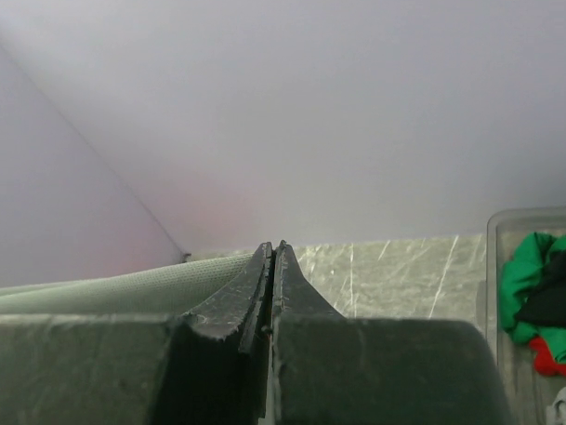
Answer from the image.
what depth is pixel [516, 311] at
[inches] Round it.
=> 22
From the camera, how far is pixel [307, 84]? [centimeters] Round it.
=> 64
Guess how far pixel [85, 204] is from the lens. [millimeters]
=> 929
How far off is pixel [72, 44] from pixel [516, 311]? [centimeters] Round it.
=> 94
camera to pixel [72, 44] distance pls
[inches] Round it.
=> 29
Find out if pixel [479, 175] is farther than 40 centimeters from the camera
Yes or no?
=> yes
